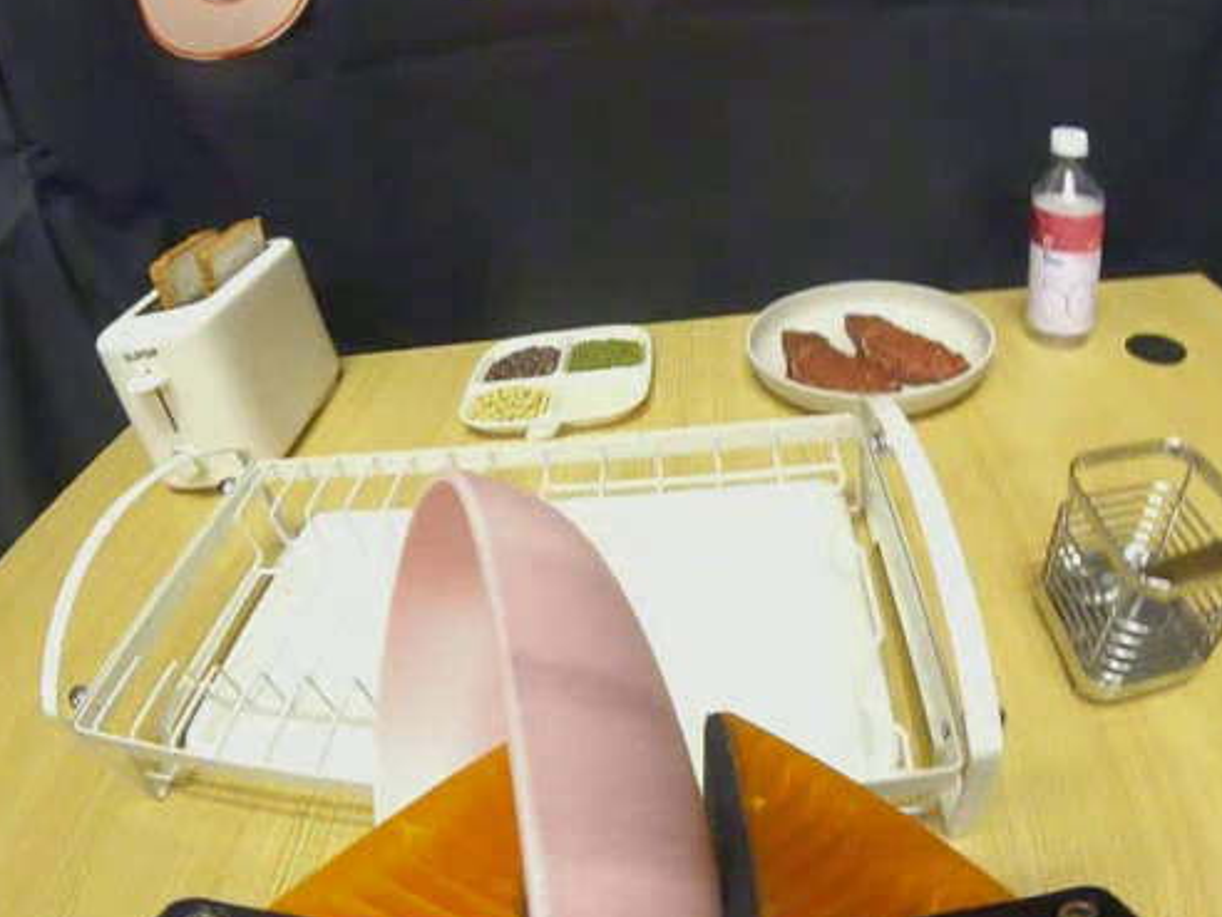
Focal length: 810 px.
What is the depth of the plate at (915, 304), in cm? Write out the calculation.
Physical size: about 20.4 cm
Edges: (746, 342), (991, 350)
Size in the image = sqrt((991 - 746)^2 + (350 - 342)^2) = 245 px
Depth = focal length * physical size / size in the image = 810 * 20.4 / 245 = 67.4 cm
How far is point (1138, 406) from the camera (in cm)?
50.6
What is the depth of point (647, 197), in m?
0.782
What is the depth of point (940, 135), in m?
0.698
